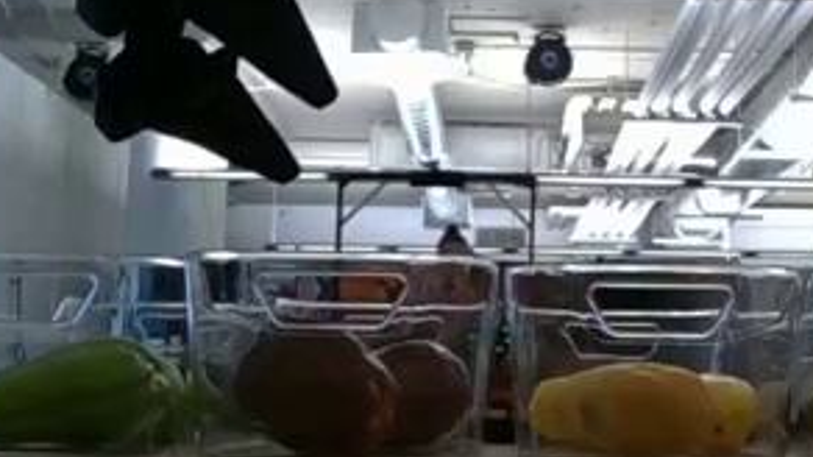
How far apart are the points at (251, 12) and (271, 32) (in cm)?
0.9
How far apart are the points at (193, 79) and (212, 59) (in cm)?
1.5
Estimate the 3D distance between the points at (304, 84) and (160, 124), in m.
0.091
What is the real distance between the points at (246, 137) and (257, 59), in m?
0.061
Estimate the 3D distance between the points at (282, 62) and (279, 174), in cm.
6.4
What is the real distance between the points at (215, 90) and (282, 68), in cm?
7.6
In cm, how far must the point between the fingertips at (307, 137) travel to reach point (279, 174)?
2.7
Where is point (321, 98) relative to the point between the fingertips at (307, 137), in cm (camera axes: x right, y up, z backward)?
1.1, 0.9, 2.7
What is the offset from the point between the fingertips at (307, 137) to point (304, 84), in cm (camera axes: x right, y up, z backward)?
0.5, 1.4, 3.0
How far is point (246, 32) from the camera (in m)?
0.327
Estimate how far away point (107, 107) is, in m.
0.402
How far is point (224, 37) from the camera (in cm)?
33.0
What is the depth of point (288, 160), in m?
0.390
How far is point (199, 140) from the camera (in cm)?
38.9
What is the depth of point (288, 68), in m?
0.334
